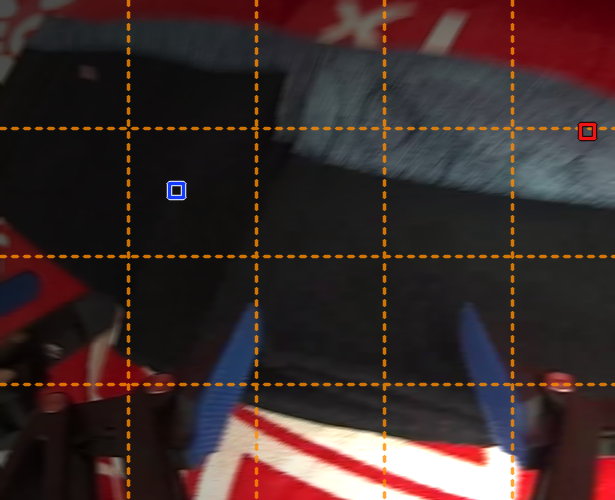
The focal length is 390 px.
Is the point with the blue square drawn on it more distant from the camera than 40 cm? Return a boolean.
False
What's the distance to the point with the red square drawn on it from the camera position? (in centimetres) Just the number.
15.0
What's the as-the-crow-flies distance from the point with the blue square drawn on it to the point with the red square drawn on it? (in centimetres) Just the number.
23.2
